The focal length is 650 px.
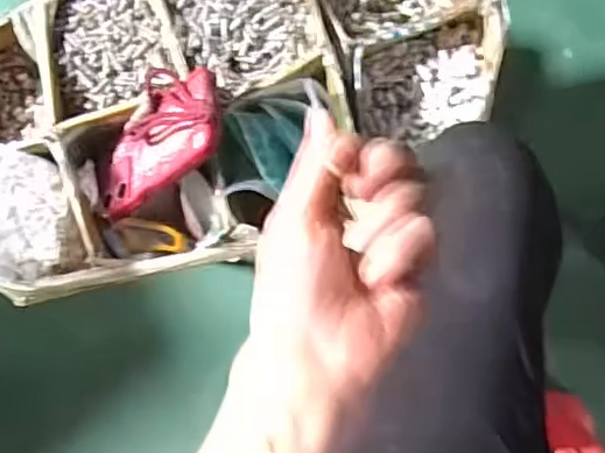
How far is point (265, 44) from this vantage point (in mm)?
580

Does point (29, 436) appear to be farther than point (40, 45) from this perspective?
Yes

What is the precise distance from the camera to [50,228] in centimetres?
56.9

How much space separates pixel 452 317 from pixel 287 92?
0.238 m

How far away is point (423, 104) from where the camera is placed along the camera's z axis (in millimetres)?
606

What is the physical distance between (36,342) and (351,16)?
89.1 centimetres

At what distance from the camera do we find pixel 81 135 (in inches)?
22.62

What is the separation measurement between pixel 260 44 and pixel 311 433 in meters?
0.400

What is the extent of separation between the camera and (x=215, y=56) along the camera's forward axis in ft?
1.882

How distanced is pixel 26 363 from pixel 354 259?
1.069 metres

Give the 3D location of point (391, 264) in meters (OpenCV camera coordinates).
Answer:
(0.036, 0.016, 0.274)

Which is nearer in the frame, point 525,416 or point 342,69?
point 525,416

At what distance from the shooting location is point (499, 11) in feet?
1.904

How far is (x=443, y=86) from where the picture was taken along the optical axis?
1.989 feet

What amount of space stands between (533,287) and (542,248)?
0.029 metres

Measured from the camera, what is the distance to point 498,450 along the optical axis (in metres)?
0.435

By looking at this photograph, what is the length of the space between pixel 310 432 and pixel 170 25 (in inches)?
16.62

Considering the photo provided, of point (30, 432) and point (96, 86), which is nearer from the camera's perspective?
point (96, 86)

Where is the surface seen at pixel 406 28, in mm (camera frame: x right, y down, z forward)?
(89, -172, 575)

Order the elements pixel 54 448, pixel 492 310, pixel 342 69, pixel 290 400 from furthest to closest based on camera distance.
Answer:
pixel 54 448 → pixel 342 69 → pixel 492 310 → pixel 290 400

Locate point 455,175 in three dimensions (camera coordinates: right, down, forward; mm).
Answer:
(103, -35, 456)

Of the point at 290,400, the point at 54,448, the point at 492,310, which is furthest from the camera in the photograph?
the point at 54,448

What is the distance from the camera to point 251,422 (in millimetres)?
276
